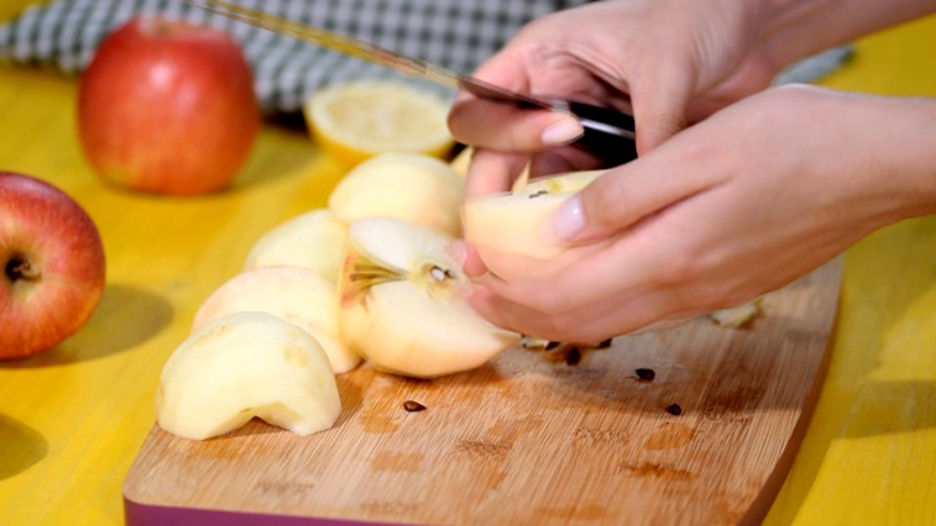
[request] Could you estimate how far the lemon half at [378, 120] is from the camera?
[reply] Its depth is about 96.0 cm.
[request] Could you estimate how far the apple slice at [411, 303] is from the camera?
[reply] Its depth is about 72.7 cm.
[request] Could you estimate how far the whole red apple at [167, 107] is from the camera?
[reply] Its depth is about 90.9 cm.
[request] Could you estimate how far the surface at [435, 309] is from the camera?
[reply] Its depth is about 72.8 cm.
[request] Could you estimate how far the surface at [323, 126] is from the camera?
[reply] Its depth is about 94.4 cm.
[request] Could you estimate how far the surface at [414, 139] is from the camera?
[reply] Its depth is about 94.0 cm.
